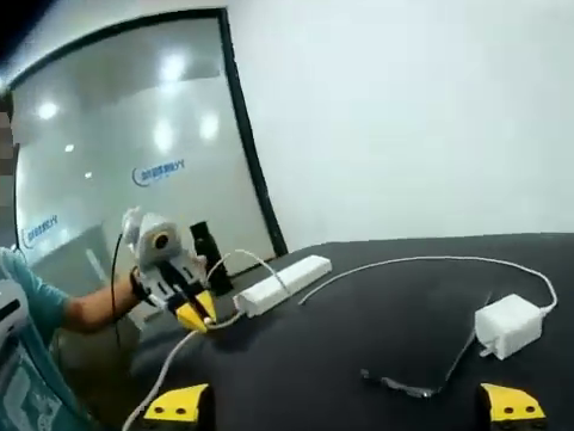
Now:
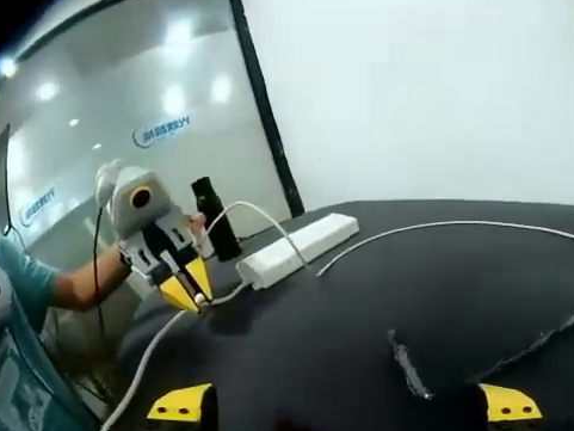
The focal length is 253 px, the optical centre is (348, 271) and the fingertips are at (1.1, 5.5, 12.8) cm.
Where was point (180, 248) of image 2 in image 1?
[191, 283]
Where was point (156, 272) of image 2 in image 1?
[172, 300]
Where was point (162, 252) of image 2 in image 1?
[175, 285]
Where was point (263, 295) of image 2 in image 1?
[255, 322]
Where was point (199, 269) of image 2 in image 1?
[207, 299]
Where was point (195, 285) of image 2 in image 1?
[203, 312]
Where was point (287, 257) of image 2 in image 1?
[275, 290]
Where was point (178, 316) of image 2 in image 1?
[189, 336]
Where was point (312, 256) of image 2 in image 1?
[295, 289]
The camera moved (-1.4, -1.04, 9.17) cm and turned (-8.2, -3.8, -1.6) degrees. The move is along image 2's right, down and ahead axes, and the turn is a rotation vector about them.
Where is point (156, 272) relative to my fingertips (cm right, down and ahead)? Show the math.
Same point in image 1: (172, 300)
Lens distortion: too large to triangulate
Depth ~ 20.2 cm
Right of the camera ~ -19.4 cm
Down from the camera ~ 0.1 cm
Offset = (right, down, depth) - fingertips = (-19.4, 0.1, 20.2) - (1.1, 5.5, 12.8) = (-20.5, -5.4, 7.4) cm
Between the fingers? no
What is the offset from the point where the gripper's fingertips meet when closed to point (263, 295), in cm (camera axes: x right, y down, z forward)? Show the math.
Same point in image 1: (255, 322)
Lens distortion: too large to triangulate
Depth ~ 31.4 cm
Right of the camera ~ -11.1 cm
Down from the camera ~ 3.1 cm
Offset = (right, down, depth) - fingertips = (-11.1, 3.1, 31.4) - (1.1, 5.5, 12.8) = (-12.2, -2.4, 18.6) cm
Between the fingers? no
